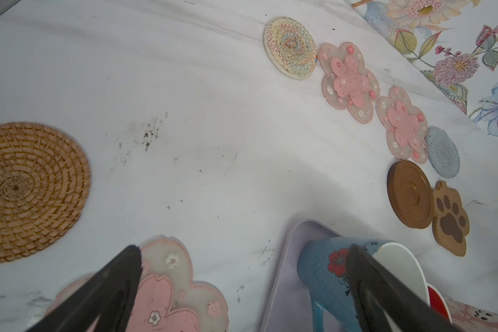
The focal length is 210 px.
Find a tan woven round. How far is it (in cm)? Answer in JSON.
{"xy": [16, 168], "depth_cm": 18.1}
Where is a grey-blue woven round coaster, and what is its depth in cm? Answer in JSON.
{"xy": [443, 154], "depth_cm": 45.2}
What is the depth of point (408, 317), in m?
0.061
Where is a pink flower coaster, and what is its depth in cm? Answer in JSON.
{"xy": [350, 85], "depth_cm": 39.1}
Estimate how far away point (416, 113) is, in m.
0.455
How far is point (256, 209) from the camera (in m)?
0.262
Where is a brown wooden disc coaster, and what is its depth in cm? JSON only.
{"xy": [409, 190], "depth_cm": 37.6}
